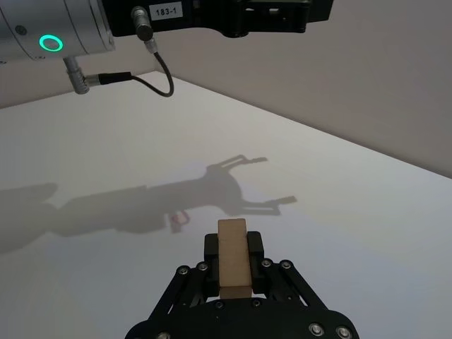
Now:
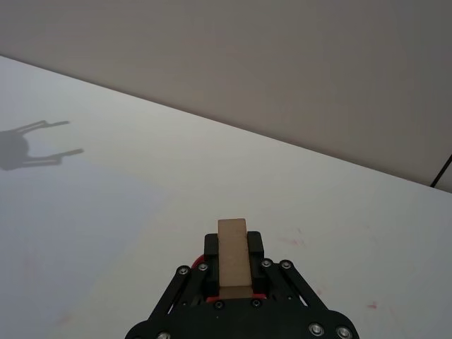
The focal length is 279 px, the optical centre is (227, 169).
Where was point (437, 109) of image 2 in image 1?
out of view
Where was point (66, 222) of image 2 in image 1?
hidden
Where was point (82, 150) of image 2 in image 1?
[295, 199]
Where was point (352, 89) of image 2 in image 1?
out of view
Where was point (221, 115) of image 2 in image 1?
[443, 167]
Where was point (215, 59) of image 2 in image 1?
out of view
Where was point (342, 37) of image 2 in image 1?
out of view
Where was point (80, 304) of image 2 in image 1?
out of view
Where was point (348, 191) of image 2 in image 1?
out of view
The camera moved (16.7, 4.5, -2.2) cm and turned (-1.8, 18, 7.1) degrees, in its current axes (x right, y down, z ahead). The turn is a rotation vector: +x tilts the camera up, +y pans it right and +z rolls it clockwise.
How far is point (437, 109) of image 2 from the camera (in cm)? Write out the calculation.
Match in image 1: out of view, so can't triangulate
Depth by eye ≈ 33.0 cm
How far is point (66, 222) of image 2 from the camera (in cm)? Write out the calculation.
Match in image 1: hidden, so can't triangulate
Depth by eye ≈ 26.4 cm
